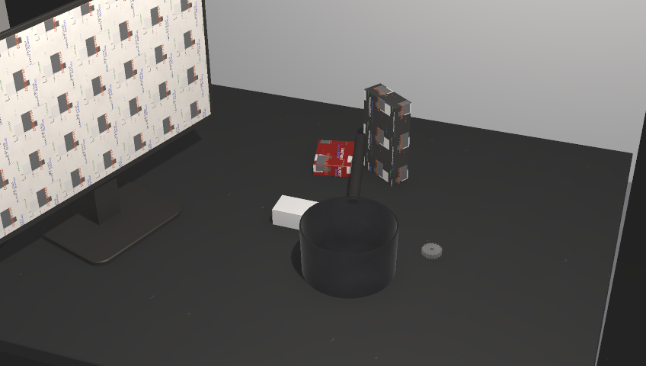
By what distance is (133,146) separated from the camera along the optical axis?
1877mm

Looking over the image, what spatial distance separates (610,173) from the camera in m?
2.038

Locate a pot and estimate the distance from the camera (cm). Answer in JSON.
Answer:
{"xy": [349, 235], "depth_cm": 185.4}

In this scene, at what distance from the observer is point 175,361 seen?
160.2cm

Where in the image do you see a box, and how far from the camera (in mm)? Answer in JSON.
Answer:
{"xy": [334, 158], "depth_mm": 2043}

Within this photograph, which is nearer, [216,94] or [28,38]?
[28,38]

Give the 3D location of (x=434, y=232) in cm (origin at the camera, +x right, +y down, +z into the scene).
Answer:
(20.6, 9.1, 188.0)

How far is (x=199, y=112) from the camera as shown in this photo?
6.559 ft

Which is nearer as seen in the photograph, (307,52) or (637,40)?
(637,40)

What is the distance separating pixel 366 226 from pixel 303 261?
15.0cm

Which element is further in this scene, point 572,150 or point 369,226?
point 572,150

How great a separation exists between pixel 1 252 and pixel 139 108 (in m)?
0.358

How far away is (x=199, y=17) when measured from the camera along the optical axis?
1.904 metres

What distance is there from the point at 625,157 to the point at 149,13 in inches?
39.43

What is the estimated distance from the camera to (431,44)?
7.437ft

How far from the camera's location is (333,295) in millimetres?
1728

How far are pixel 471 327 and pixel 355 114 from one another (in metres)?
0.715

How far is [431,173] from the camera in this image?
6.705 ft

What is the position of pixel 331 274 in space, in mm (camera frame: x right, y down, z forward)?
(15, 153, 1703)
